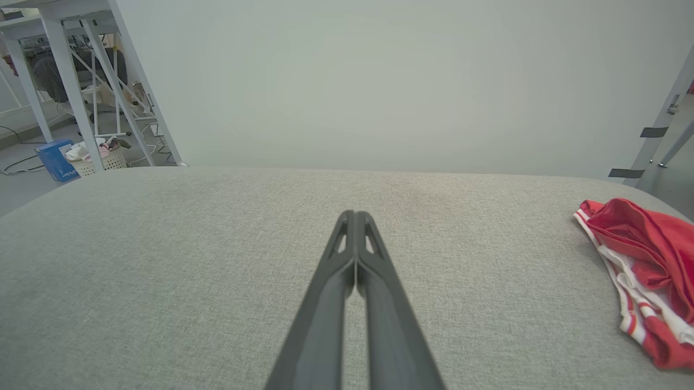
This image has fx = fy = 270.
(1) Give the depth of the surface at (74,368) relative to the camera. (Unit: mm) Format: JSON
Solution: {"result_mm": 202}
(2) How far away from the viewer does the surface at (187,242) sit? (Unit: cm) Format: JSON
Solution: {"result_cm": 31.3}
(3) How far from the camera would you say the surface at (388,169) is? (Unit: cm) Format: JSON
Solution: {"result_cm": 67.1}
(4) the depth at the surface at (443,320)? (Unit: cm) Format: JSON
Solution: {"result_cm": 21.2}
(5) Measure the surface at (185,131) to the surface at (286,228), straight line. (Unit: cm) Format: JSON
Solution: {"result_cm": 64.9}
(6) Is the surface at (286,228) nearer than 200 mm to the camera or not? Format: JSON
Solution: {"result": false}
